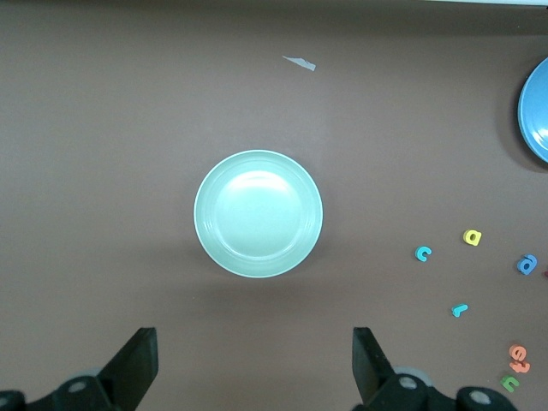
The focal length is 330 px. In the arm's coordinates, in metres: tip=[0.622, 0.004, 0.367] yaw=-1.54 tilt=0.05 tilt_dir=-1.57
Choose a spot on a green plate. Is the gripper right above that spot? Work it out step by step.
Green plate: at (258, 214)
Going straight down, the gripper lands at: (259, 228)
Error right in the image ≈ -0.001 m
Error up in the image ≈ 0.022 m
Image right, in the arm's axes = (cos(yaw), sin(yaw)) = (cos(-1.54), sin(-1.54)) = (0.031, -1.000)
Image up, in the arm's axes = (-sin(yaw), cos(yaw)) = (1.000, 0.031)
Move = error right × image right + error up × image up = -0.001 × (0.031, -1.000) + 0.022 × (1.000, 0.031) = (0.022, 0.002) m
Goal = tip + move = (0.622, 0.004) + (0.022, 0.002) = (0.644, 0.006) m
Length of the move = √(0.022² + 0.002²) = 0.022 m
Lined up (within 0.02 m)? 0.022 ≥ 0.02, so no
